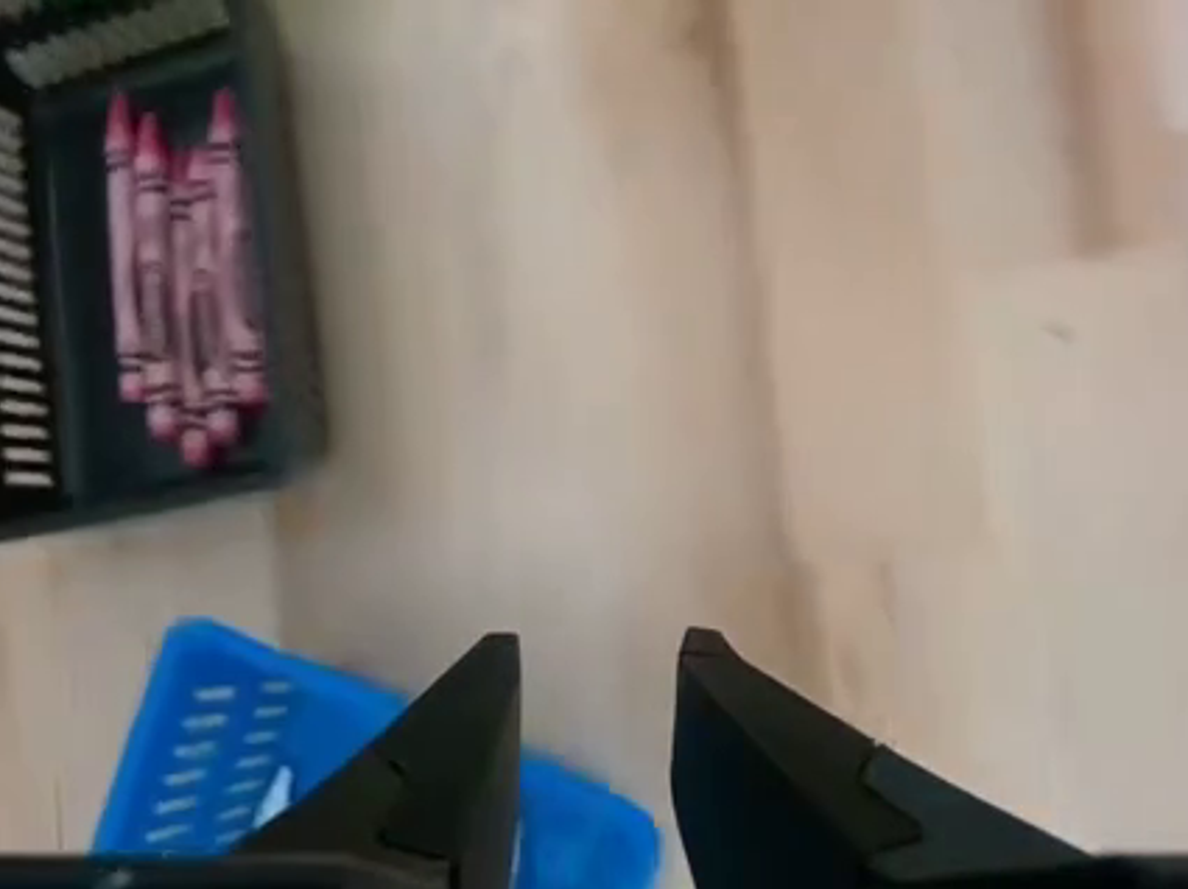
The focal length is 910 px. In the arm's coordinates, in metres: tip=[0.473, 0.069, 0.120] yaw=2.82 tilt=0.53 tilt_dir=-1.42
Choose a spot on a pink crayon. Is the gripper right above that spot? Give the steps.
Pink crayon: at (149, 149)
Where the gripper would land: (679, 633)
Offset right in the image ~ -0.147 m
Offset up in the image ~ 0.138 m
Image right, in the arm's axes = (cos(yaw), sin(yaw)) = (cos(2.82), sin(2.82)) = (-0.949, 0.316)
Image up, in the arm's axes = (-sin(yaw), cos(yaw)) = (-0.316, -0.949)
Move = offset right * image right + offset up * image up = -0.147 * (-0.949, 0.316) + 0.138 * (-0.316, -0.949) = (0.096, -0.177) m
New position = tip + move = (0.473, 0.069) + (0.096, -0.177) = (0.569, -0.108) m
Length of the move = sqrt(0.096**2 + (-0.177)**2) = 0.201 m
Lined up (within 0.02 m)? 0.201 >= 0.02, so no
